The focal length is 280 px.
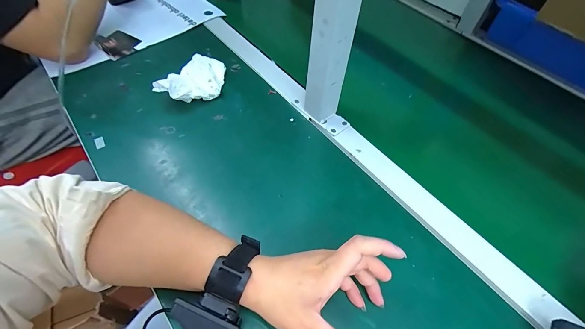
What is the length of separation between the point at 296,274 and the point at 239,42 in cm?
63.1

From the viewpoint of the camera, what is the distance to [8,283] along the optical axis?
0.709 feet

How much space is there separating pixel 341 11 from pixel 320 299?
293 mm

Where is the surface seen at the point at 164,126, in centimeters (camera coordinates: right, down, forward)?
(-19.7, -5.9, 43.3)

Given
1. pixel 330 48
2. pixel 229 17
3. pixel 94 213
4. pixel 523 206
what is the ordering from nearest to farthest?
pixel 94 213, pixel 330 48, pixel 523 206, pixel 229 17

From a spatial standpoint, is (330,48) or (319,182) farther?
(319,182)

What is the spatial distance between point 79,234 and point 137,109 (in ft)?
0.881

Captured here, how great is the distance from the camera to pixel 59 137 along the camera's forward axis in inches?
26.11

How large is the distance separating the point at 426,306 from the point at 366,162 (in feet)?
0.634

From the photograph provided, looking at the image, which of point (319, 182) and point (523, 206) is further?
point (523, 206)

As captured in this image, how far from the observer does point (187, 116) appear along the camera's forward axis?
44.6cm

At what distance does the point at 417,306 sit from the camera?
0.997 ft

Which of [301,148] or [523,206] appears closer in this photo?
[301,148]

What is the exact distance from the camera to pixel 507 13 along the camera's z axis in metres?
0.557

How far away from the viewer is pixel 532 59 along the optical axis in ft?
1.894

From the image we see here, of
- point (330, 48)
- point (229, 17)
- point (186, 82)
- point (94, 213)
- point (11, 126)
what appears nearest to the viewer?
point (94, 213)

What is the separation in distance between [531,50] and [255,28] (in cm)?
70.0

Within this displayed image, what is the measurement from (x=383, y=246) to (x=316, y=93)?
0.244 meters

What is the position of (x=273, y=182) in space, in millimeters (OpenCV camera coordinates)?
(-27, 25, 387)

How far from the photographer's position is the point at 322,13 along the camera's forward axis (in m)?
0.320

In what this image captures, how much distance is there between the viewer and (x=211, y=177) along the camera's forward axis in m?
0.384

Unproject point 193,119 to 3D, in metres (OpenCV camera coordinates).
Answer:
(-0.157, -0.070, 0.443)

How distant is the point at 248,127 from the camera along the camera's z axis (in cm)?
43.9
